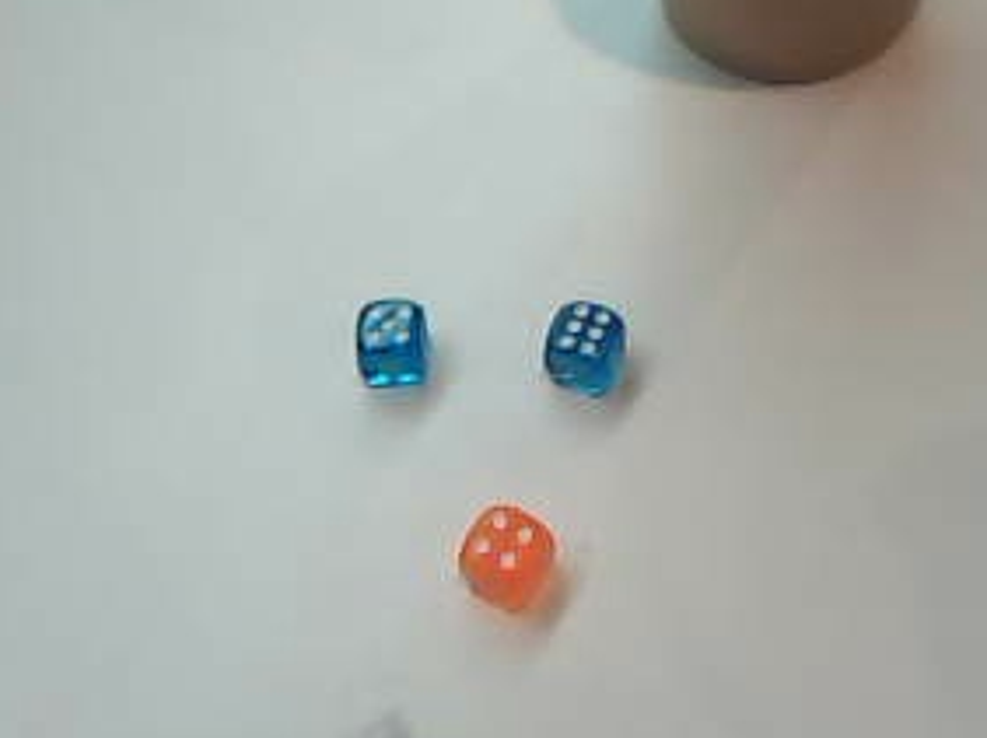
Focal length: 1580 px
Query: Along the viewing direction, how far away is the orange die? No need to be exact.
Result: 0.25 m
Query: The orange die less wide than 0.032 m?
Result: yes
